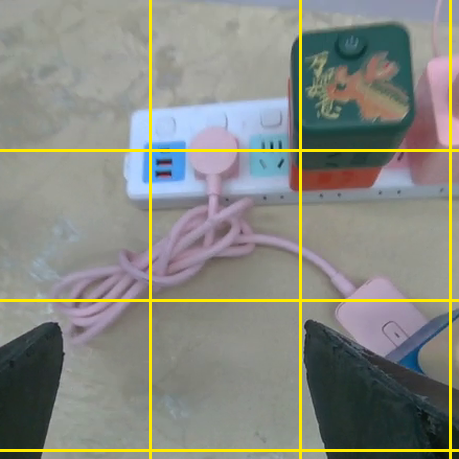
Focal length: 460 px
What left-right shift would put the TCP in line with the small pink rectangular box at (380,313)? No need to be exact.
Right 13 centimetres
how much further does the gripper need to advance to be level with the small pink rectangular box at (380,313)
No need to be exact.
10 centimetres
